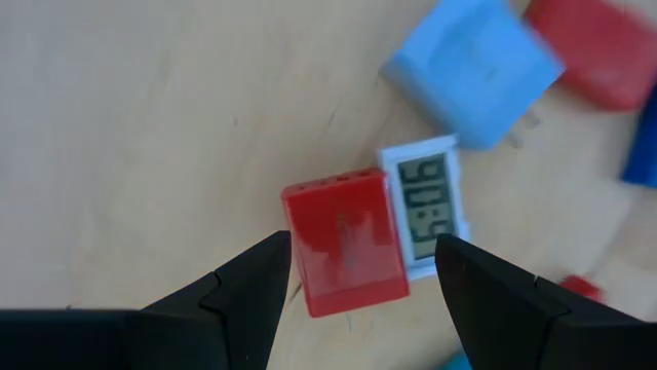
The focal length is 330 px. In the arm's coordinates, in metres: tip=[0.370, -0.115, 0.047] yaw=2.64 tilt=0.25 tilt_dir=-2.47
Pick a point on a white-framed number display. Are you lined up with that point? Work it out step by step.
White-framed number display: at (427, 207)
Where the gripper would land: (350, 227)
Gap right in the image ≈ 0.037 m
Gap up in the image ≈ 0.005 m
Image right, in the arm's axes = (cos(yaw), sin(yaw)) = (cos(2.64), sin(2.64)) = (-0.877, 0.481)
Image up, in the arm's axes = (-sin(yaw), cos(yaw)) = (-0.481, -0.877)
Move = gap right × image right + gap up × image up = 0.037 × (-0.877, 0.481) + 0.005 × (-0.481, -0.877) = (-0.035, 0.013) m
Goal = tip + move = (0.370, -0.115) + (-0.035, 0.013) = (0.335, -0.102) m
Distance to move = √((-0.035)² + 0.013²) = 0.037 m
Lined up (within 0.02 m)? 0.037 ≥ 0.02, so no
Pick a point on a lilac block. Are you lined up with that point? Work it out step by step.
Lilac block: at (472, 66)
Where the gripper would land: (350, 227)
Gap right in the image ≈ 0.047 m
Gap up in the image ≈ 0.064 m
Image right, in the arm's axes = (cos(yaw), sin(yaw)) = (cos(2.64), sin(2.64)) = (-0.877, 0.481)
Image up, in the arm's axes = (-sin(yaw), cos(yaw)) = (-0.481, -0.877)
Move = gap right × image right + gap up × image up = 0.047 × (-0.877, 0.481) + 0.064 × (-0.481, -0.877) = (-0.072, -0.034) m
Goal = tip + move = (0.370, -0.115) + (-0.072, -0.034) = (0.298, -0.149) m
Distance to move = √((-0.072)² + (-0.034)²) = 0.080 m
Lined up (within 0.02 m)? 0.080 ≥ 0.02, so no
